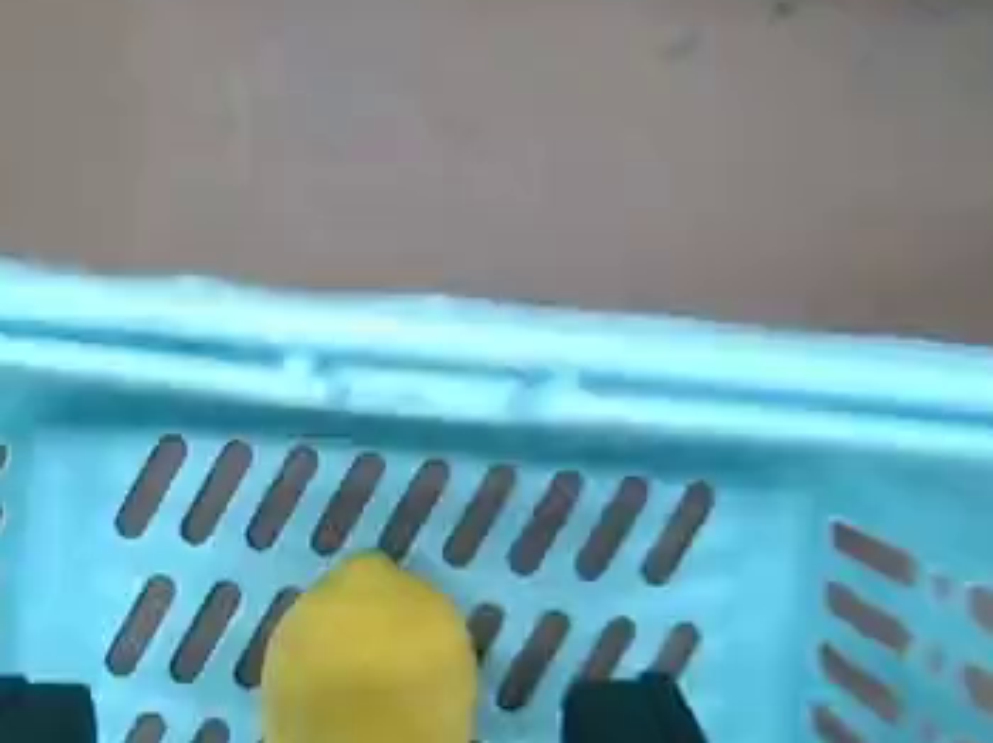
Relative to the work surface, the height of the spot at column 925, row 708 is 83 mm.
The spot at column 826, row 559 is 22 mm above the work surface.
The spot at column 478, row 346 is 178 mm above the work surface.
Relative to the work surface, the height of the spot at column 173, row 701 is 0 mm.
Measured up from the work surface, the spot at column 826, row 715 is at 33 mm.
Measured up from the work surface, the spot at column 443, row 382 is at 169 mm.
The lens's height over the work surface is 361 mm.
